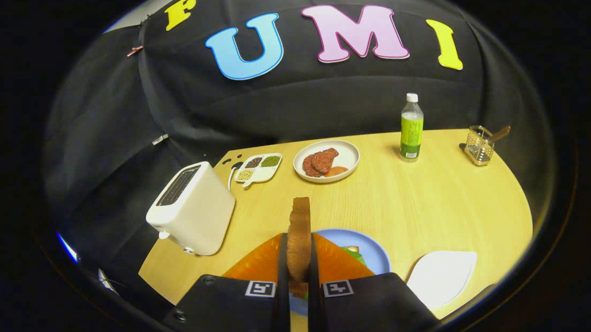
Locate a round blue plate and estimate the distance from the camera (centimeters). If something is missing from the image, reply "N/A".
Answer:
(368, 246), 26.0 cm
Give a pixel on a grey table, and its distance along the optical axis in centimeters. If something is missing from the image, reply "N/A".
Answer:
N/A
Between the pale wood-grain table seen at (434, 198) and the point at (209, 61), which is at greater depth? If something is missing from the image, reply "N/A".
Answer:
the point at (209, 61)
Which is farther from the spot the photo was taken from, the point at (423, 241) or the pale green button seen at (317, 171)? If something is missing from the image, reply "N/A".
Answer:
N/A
